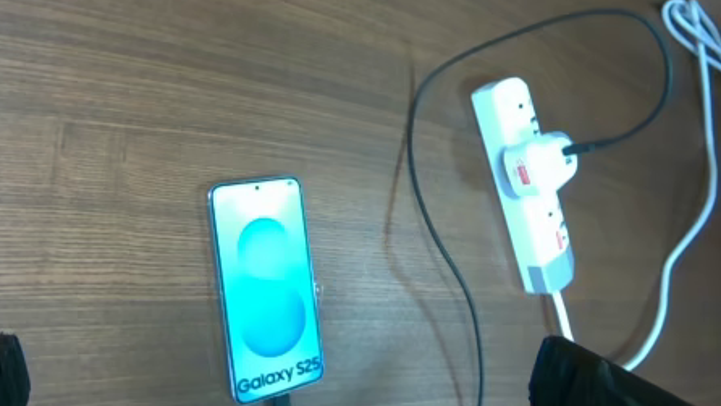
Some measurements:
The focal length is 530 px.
Tell me the sideways offset of the phone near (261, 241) relative to the end effector.
=> Left: 0.017m.
